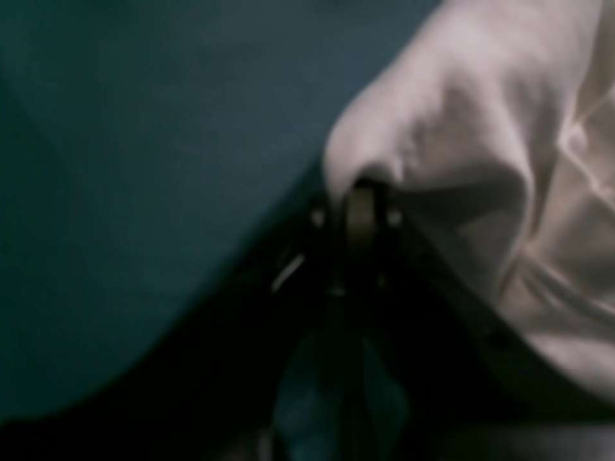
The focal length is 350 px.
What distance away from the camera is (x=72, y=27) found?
0.458 ft

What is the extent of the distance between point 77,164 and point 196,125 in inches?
1.78

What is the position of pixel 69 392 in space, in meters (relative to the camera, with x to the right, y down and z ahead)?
(-0.089, 0.061, 0.142)

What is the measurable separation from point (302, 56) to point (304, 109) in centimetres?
2.2

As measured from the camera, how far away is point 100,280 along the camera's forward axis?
142mm

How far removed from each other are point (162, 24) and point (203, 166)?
5.6 cm

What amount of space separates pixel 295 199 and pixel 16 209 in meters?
0.100

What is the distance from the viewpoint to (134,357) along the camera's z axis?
14.3 centimetres

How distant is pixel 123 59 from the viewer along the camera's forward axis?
0.141 m

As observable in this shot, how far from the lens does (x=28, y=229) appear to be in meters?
0.140

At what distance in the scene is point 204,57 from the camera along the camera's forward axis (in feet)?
0.473

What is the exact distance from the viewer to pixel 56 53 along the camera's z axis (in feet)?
0.457

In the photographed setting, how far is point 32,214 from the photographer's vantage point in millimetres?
140

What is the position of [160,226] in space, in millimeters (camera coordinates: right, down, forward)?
(-56, -1, 144)
